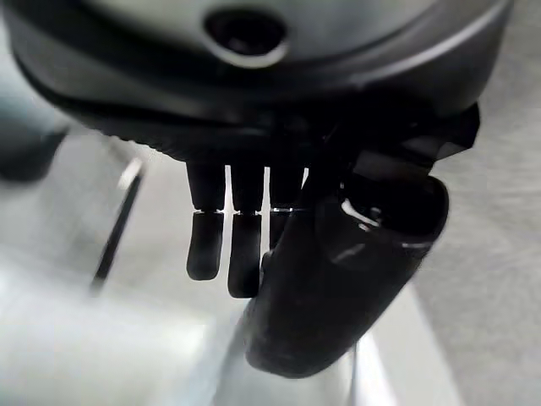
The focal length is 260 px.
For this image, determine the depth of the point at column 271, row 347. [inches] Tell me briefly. The point at column 271, row 347 sits 3.4 in from the camera.
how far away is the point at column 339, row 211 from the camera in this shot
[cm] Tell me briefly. The camera sees the point at column 339, row 211 at a depth of 5.5 cm.
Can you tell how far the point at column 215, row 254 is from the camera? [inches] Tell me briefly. The point at column 215, row 254 sits 6.0 in from the camera.
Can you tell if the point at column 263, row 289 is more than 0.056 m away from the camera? yes
